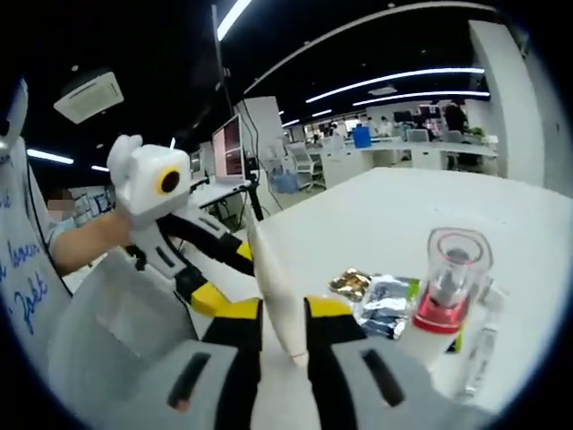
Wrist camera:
From the camera's viewpoint, the farther of pixel x=412, y=124 and pixel x=149, y=173 is pixel x=412, y=124.
Of pixel x=224, y=125 and pixel x=172, y=216, the shallower in depth is pixel x=172, y=216.
The distance between the lens and pixel x=385, y=334 is 167 millimetres.
Checking pixel x=132, y=223 against pixel x=294, y=197, the farther from the camera turns out to be pixel x=294, y=197.
As the crow flies, pixel x=385, y=334 to pixel x=294, y=197 is 3259 millimetres.
